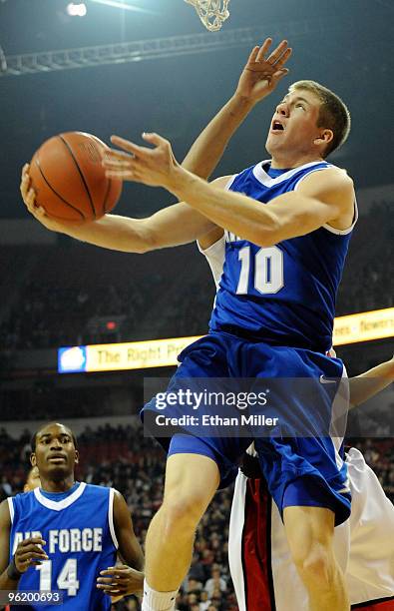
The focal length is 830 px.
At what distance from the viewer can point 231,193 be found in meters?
2.80

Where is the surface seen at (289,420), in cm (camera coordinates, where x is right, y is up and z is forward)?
(33, -41, 295)

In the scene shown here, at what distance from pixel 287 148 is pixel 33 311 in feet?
60.5

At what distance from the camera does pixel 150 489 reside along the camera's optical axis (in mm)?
16234

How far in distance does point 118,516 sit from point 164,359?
42.6 ft

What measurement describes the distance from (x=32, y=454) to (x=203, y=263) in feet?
55.0

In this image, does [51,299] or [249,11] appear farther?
[51,299]

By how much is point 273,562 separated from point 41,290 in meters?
19.2

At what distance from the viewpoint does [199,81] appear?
18.0m

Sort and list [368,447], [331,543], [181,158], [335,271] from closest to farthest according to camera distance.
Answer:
1. [331,543]
2. [335,271]
3. [368,447]
4. [181,158]

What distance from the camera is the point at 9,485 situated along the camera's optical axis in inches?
640

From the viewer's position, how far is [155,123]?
766 inches

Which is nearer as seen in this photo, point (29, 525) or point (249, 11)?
point (29, 525)

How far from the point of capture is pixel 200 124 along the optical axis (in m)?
19.0

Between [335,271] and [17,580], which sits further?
[17,580]

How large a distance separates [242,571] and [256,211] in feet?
4.97

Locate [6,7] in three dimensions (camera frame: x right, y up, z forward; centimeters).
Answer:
(-323, 505, 1399)

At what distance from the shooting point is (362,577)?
3592mm

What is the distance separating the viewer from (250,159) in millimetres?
20484

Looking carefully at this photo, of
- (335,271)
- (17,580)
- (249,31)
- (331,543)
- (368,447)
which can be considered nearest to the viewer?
(331,543)

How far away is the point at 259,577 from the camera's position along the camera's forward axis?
10.9 ft

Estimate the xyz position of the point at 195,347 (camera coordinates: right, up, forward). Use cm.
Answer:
(-1, -16, 316)

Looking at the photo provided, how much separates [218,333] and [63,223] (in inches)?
28.8
